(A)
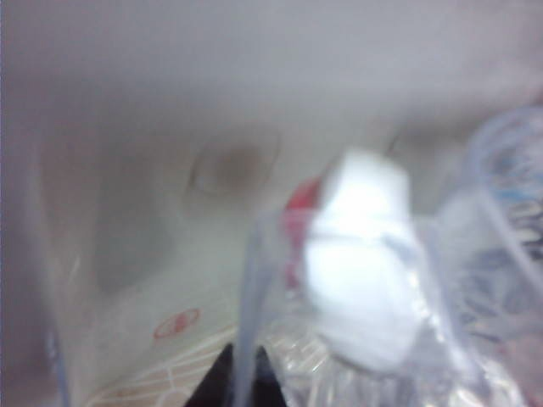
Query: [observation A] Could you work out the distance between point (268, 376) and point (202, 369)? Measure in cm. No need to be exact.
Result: roughly 18 cm
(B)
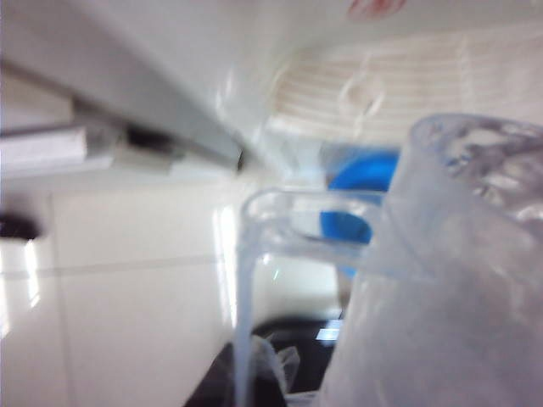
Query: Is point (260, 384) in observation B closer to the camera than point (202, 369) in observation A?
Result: yes
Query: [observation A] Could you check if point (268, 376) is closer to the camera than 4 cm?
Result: no
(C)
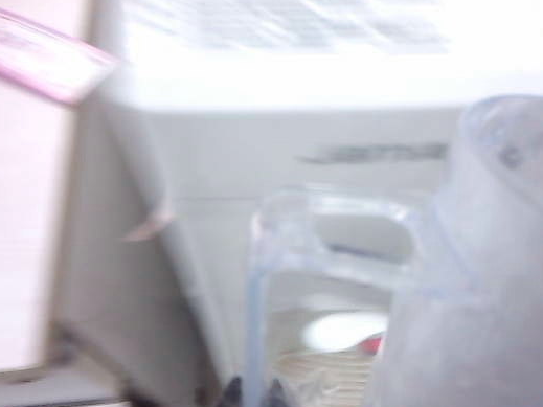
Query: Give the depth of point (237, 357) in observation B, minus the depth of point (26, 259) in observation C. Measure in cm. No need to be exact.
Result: -24 cm
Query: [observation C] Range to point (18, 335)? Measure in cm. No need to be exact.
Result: roughly 31 cm
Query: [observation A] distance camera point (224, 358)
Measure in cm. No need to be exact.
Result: roughly 9 cm
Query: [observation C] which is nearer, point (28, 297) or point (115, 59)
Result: point (28, 297)
